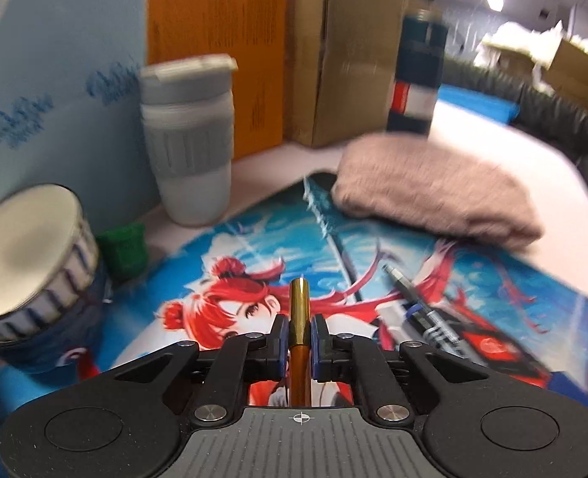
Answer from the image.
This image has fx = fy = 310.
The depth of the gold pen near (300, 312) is 5.2 inches.
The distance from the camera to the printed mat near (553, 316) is 8.1 inches.
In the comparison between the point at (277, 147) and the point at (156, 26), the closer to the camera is the point at (156, 26).
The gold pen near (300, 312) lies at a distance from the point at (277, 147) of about 14.1 inches.
